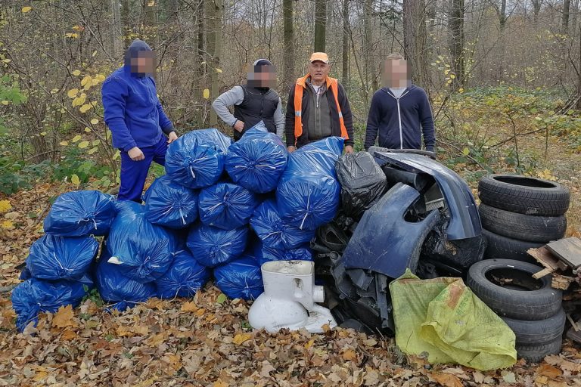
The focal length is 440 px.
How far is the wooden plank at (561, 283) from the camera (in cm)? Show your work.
Endpoints: (552, 275), (574, 280)
True span ≈ 15.0 cm
Apparent span = √((574 − 552)² + (280 − 275)²) = 23 px
Depth = focal length × true span ÷ apparent span = 440 × 15.0 ÷ 23 = 287.0 cm
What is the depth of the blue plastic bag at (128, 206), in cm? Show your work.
Endpoints: (115, 206), (144, 207)
True span ≈ 25.1 cm
Apparent span = √((144 − 115)² + (207 − 206)²) = 29 px
Depth = focal length × true span ÷ apparent span = 440 × 25.1 ÷ 29 = 380.8 cm
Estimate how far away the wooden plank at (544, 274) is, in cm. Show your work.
Endpoints: (534, 278), (555, 269)
True span ≈ 15.0 cm
Apparent span = √((555 − 534)² + (278 − 269)²) = 23 px
Depth = focal length × true span ÷ apparent span = 440 × 15.0 ÷ 23 = 287.0 cm
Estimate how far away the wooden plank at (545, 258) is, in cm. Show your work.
Endpoints: (526, 251), (568, 268)
True span ≈ 31.2 cm
Apparent span = √((568 − 526)² + (268 − 251)²) = 45 px
Depth = focal length × true span ÷ apparent span = 440 × 31.2 ÷ 45 = 305.1 cm
